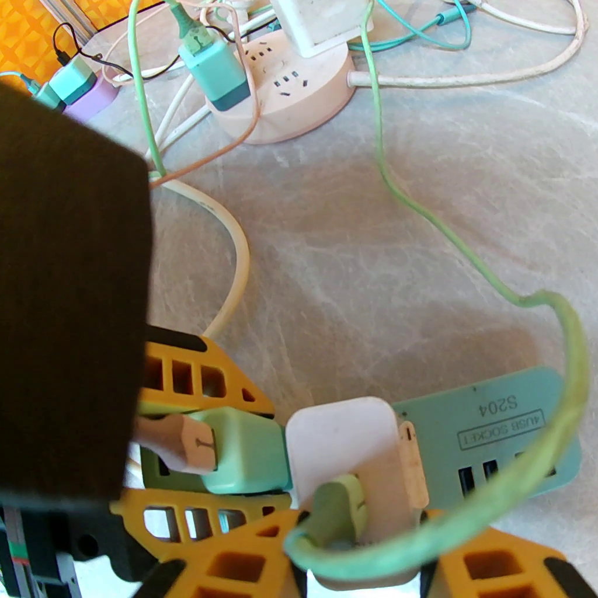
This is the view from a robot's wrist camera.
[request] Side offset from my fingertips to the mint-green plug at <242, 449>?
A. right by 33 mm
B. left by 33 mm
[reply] B
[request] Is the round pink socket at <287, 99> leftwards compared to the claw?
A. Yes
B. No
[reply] A
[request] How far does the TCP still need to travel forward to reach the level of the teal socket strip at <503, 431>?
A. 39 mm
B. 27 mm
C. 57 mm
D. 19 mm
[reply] A
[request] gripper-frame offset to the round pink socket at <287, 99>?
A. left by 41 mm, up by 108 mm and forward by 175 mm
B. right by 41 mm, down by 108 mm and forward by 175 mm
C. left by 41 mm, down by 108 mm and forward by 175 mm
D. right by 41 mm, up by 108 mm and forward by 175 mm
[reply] A
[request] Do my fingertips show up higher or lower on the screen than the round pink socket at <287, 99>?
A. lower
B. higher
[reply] A
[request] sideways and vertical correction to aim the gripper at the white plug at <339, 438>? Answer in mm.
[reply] left by 6 mm and up by 18 mm
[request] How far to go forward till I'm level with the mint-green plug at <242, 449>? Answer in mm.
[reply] 15 mm
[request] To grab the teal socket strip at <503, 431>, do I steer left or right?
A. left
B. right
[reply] B
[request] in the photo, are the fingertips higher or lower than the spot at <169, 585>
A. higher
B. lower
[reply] A
